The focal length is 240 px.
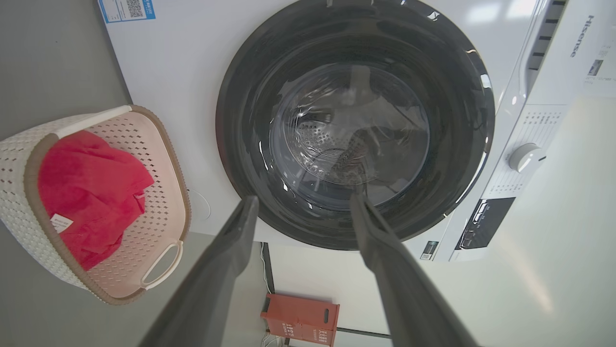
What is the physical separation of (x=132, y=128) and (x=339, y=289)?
4.706 feet

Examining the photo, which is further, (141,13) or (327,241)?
(327,241)

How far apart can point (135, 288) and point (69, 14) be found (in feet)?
1.578

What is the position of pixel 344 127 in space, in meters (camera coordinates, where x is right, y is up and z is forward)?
(0.074, 0.076, 0.457)

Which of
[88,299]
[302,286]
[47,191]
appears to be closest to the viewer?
[47,191]

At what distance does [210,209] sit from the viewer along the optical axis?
0.599 meters

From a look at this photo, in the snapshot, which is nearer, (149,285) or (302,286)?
(149,285)

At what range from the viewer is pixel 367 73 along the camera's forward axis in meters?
0.385

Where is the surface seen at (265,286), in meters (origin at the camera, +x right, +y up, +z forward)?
(-0.267, -0.791, 1.523)

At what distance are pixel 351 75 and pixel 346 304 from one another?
5.153 feet

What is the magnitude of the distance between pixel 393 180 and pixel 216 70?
1.292ft

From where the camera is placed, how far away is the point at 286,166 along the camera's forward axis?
0.496m

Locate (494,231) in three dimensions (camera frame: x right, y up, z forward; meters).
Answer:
(0.416, -0.143, 0.501)

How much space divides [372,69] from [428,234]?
0.383 metres

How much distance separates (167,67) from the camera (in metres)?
0.430

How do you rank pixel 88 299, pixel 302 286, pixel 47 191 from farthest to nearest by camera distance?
pixel 302 286 > pixel 88 299 > pixel 47 191

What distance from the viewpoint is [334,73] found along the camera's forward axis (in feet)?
1.303

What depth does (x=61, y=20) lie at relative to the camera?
1.181 ft

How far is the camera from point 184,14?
380 millimetres

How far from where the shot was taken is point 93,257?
1.294ft

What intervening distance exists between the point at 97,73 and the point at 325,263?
1276 mm

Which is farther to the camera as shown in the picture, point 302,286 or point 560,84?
point 302,286

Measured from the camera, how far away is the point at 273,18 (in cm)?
34.0
